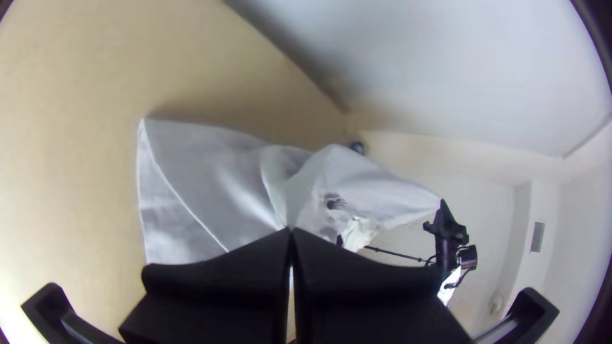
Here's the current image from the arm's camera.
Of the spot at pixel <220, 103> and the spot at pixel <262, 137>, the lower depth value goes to the spot at pixel <220, 103>.
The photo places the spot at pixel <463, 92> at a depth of 549 mm.
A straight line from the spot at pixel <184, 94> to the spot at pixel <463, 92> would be 819 mm long.
